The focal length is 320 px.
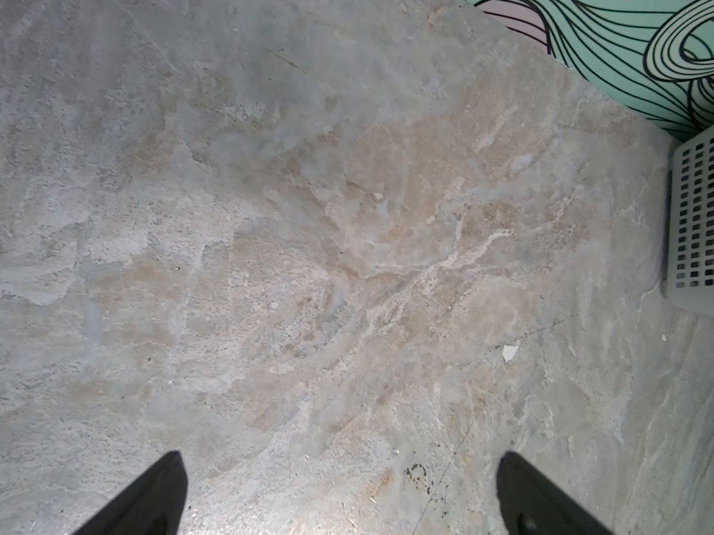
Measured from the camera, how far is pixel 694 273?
0.38 metres

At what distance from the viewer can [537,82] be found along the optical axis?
369mm

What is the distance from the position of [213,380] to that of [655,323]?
1.649ft

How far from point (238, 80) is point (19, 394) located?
237mm

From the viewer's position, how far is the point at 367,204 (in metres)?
0.28

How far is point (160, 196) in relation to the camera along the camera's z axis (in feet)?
0.71

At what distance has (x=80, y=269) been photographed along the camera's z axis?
19.4 centimetres

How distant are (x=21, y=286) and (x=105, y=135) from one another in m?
0.10

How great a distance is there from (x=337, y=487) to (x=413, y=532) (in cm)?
8.0

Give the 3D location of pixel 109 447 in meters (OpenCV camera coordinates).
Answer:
(-0.155, 0.105, 0.191)

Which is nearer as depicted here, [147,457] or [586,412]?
[147,457]

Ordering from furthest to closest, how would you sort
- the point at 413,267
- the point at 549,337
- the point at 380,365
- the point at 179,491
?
the point at 549,337 > the point at 413,267 > the point at 380,365 > the point at 179,491

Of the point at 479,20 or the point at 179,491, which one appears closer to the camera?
the point at 179,491

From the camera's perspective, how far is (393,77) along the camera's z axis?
0.30 meters

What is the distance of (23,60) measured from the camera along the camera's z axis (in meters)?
0.19

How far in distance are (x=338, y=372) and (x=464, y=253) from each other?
15.6 centimetres

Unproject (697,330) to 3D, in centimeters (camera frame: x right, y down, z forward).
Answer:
(44.3, 7.8, 44.5)

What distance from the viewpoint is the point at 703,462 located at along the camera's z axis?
0.43 m

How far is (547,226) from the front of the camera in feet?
1.17

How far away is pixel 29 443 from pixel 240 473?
124 millimetres

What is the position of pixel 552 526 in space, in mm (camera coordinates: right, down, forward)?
(42, 53, 71)

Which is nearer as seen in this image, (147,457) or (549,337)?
(147,457)

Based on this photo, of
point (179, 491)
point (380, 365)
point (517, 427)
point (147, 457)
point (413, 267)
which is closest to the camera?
point (179, 491)
